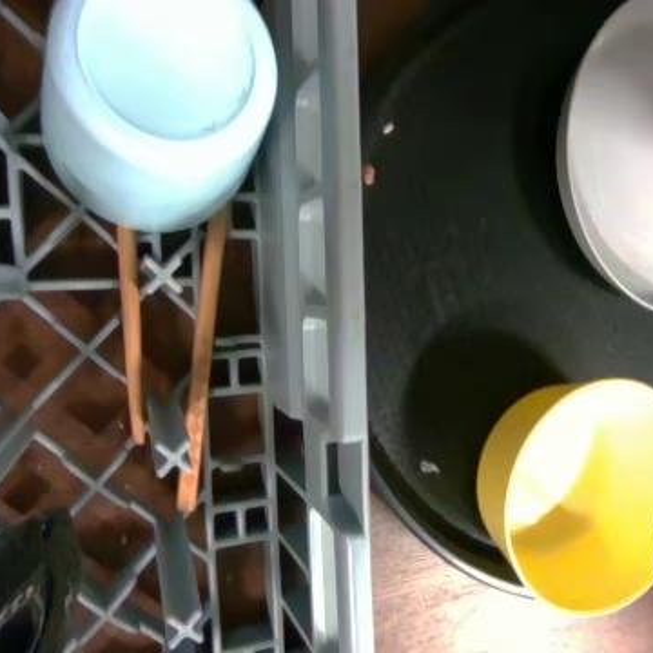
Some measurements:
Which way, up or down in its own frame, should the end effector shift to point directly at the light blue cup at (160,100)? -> up
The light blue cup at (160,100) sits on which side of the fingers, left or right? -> left
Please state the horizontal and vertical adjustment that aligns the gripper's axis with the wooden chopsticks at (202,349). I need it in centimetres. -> 7.0 centimetres left / 4.2 centimetres down
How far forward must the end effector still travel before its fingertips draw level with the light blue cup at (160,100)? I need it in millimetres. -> 91 millimetres
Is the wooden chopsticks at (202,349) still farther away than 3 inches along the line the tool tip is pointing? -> yes
